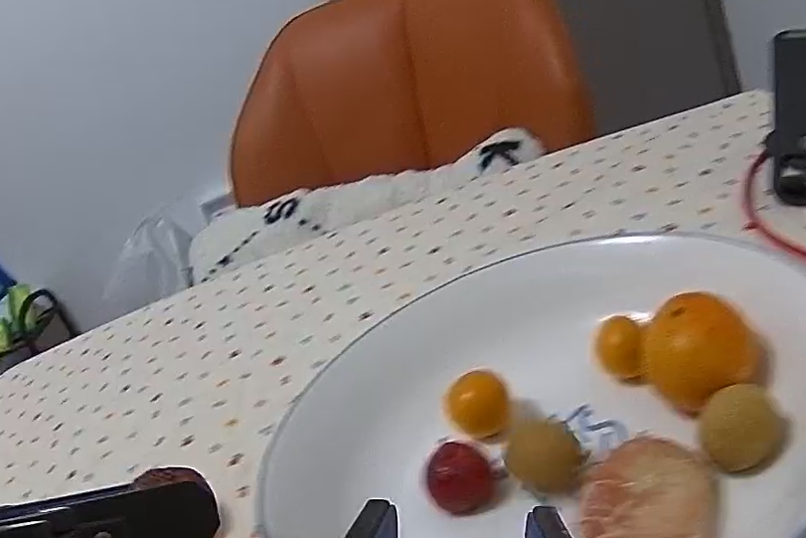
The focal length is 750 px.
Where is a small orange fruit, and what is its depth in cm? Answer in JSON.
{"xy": [477, 401], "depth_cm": 27.0}
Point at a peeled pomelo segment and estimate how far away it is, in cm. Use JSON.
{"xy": [648, 495], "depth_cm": 20.2}
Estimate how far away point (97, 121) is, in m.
1.62
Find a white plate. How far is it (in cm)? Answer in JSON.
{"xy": [362, 433], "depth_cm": 28.4}
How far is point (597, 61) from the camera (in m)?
1.65
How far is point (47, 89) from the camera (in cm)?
156.4
